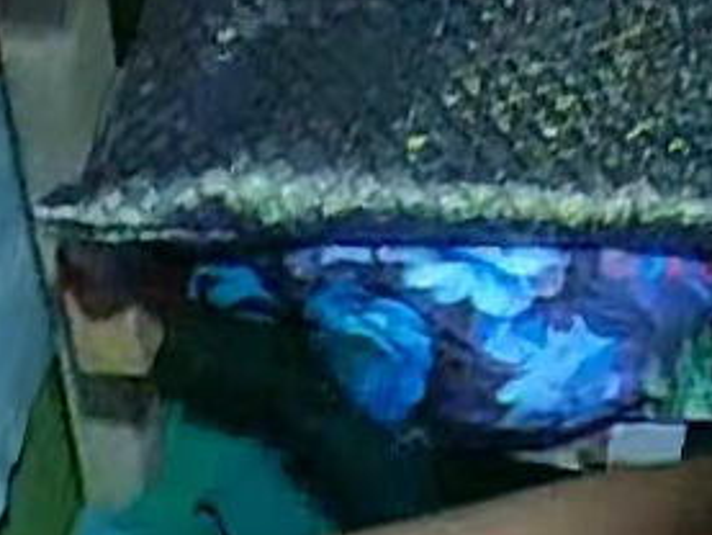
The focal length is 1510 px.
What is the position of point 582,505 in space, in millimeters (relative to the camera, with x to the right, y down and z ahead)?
(68, 71, 450)

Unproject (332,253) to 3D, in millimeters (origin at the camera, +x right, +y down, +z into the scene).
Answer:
(-10, -6, 633)

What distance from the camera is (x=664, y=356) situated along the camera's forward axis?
1.994ft

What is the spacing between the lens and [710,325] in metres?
0.612

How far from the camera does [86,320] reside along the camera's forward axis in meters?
0.746

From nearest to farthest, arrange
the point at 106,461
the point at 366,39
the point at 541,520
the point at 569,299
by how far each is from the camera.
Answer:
the point at 541,520 < the point at 569,299 < the point at 366,39 < the point at 106,461

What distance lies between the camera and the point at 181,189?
0.640m

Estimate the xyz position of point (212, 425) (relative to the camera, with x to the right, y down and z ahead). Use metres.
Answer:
(-0.087, 0.095, 0.912)

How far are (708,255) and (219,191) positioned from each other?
0.659ft

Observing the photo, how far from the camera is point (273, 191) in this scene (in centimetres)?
62.2

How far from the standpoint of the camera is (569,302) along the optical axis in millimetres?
608

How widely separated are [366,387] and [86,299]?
0.177 metres

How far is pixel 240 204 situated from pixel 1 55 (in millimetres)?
189

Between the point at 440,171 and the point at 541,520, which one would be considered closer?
the point at 541,520

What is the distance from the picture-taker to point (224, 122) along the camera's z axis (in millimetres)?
650

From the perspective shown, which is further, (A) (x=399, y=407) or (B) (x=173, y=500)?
(B) (x=173, y=500)

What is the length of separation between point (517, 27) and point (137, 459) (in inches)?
14.98

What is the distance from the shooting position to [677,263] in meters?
0.608

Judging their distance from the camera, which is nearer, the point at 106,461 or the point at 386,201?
the point at 386,201

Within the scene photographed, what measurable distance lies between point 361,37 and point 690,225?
17.1cm

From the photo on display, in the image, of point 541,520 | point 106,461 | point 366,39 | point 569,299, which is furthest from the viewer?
point 106,461

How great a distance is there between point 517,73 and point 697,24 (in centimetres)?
9.0

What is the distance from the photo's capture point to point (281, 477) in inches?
36.41
